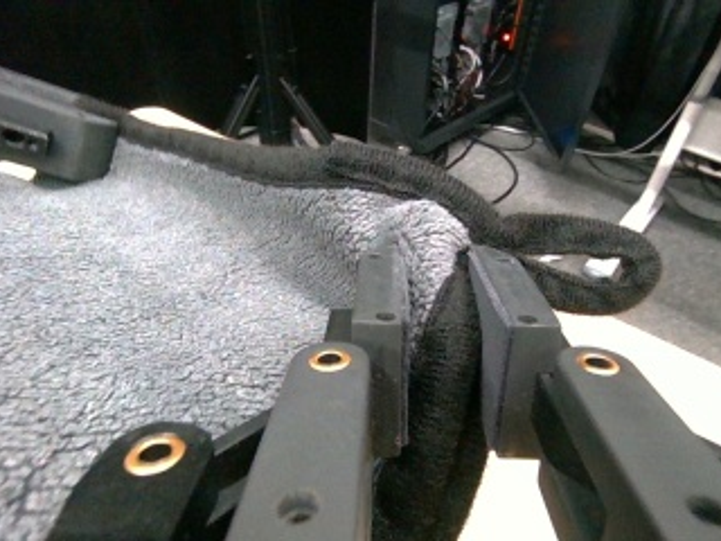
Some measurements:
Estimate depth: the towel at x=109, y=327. 4.2 in
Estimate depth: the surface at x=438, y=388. 3.3 in
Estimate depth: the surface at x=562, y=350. 2.7 in
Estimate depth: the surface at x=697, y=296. 46.8 in
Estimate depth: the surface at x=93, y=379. 3.7 in
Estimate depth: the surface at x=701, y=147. 49.2 in
